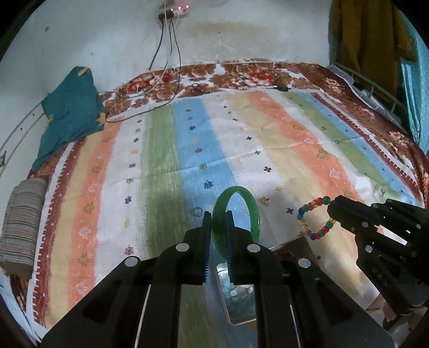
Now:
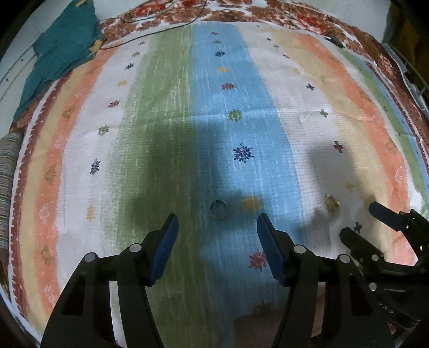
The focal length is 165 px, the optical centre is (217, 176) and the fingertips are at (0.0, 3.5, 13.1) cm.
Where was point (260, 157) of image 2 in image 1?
[217, 184]
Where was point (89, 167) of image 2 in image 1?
[123, 200]
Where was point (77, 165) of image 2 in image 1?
[112, 201]
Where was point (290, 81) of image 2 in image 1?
[236, 138]
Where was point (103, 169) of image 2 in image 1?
[134, 200]
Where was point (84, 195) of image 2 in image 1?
[120, 215]
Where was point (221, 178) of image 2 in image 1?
[198, 197]
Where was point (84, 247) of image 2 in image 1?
[119, 244]
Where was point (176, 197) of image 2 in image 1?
[176, 210]
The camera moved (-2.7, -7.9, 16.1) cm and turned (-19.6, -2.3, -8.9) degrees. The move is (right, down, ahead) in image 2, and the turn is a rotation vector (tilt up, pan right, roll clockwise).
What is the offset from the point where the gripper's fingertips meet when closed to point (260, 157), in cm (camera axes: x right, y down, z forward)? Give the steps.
In image 1: (217, 184)
Lens distortion: small
Without the rotation = (217, 184) rotated by (19.6, 2.3, 8.9) degrees = (227, 127)
Disparity in x = 227 - 260 = -33 px
Pixels from centre = 227 - 217 = 10 px
Depth = (focal length * move right - pixels from centre * move ahead) / disparity = (165 * (-2.7) - 10 * 16.1) / (-33) = (-445.5 - 161) / (-33) = -606.5 / (-33) = 18.4 cm
Right of the camera: about 5.0 cm
Down from the camera: about -2.3 cm
From the fingertips = (right, down, depth) - fingertips = (5.0, -2.3, 18.4) - (0.0, 3.5, 13.1) = (5.0, -5.8, 5.3) cm
Between the fingers? no
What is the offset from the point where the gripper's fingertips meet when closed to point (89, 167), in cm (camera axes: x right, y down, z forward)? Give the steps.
In image 1: (123, 200)
Lens distortion: too large to triangulate
Depth: about 17.2 cm
Right of the camera: about -17.1 cm
Down from the camera: about -1.3 cm
From the fingertips = (right, down, depth) - fingertips = (-17.1, -1.3, 17.2) - (0.0, 3.5, 13.1) = (-17.1, -4.8, 4.1) cm
Between the fingers? no
